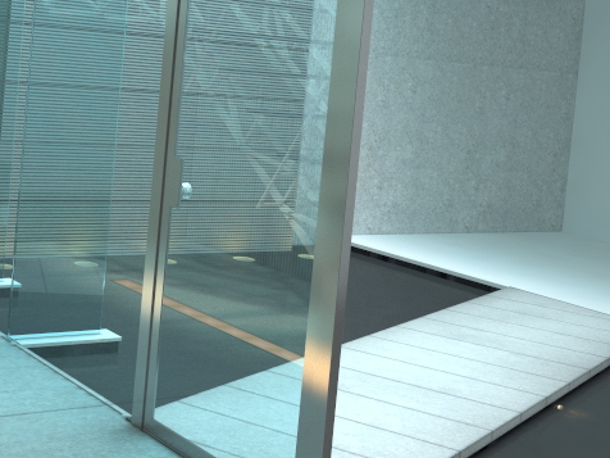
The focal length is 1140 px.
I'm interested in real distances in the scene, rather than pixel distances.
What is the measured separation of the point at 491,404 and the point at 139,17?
1.79m

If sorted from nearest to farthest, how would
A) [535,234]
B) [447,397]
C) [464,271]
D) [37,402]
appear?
[37,402], [447,397], [464,271], [535,234]

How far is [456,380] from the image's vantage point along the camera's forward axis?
429cm

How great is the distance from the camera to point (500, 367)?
4.55 m

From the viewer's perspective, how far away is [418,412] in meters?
3.84

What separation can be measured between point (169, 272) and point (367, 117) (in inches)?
176

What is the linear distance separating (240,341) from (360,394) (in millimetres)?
1095

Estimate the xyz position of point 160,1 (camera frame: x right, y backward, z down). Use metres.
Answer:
(-0.42, -3.27, -0.66)

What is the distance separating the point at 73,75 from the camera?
371 centimetres

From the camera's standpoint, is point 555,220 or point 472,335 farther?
point 555,220

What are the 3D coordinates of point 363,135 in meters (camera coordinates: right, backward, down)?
(0.38, -7.54, -0.62)

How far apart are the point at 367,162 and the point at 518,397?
11.8 ft

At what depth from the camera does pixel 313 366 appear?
273cm

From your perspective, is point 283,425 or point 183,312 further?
point 183,312

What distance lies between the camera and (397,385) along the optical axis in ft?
13.6

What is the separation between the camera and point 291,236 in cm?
279

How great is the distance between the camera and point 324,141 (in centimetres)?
268

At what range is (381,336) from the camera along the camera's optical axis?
4841 mm

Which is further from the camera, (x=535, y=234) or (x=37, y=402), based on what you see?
(x=535, y=234)

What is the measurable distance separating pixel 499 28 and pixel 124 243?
5.30 metres

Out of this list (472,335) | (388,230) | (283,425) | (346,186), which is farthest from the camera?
(388,230)

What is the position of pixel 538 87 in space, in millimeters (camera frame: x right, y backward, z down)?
(1723, -8515, -1047)

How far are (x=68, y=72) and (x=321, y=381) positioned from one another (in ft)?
5.22
